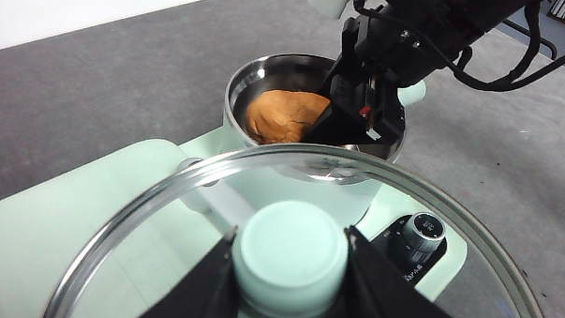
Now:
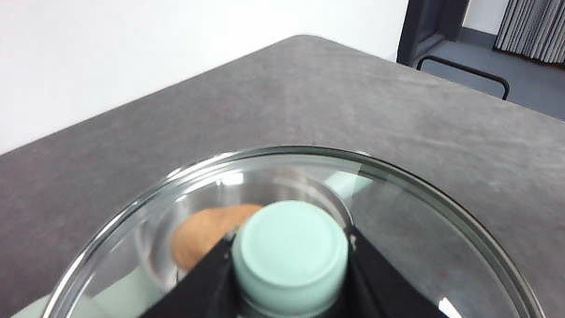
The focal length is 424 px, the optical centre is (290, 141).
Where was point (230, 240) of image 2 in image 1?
on the gripper
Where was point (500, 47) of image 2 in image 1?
[556, 14]
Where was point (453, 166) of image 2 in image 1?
[490, 110]
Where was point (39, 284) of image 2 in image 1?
[122, 140]
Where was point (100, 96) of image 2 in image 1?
out of view
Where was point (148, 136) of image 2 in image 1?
[213, 35]
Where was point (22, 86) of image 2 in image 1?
out of view
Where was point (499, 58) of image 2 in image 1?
[552, 25]
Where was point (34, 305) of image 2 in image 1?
[135, 145]
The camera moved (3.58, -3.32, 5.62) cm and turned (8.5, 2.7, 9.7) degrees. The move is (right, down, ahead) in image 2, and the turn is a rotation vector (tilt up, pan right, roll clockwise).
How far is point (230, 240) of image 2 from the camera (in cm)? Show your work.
In image 1: it moves with the camera, so can't triangulate
Depth by eye: about 11.1 cm
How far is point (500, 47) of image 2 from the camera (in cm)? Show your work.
In image 1: (556, 14)
Lens distortion: small
Without the rotation = (556, 14) rotated by (-8.5, -2.7, -9.7) degrees = (501, 44)
Parallax in y = 44 - 47 = -3 px, too small to triangulate
Depth by eye: about 311.0 cm
